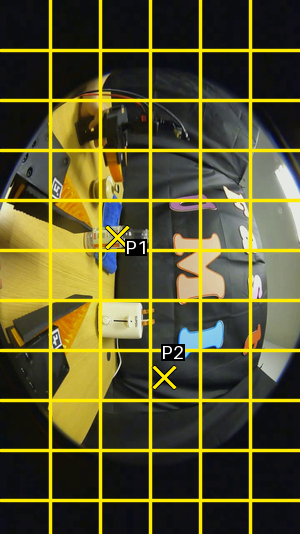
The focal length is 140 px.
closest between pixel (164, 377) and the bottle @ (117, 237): The bottle @ (117, 237).
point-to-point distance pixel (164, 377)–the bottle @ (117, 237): 70.8 cm.
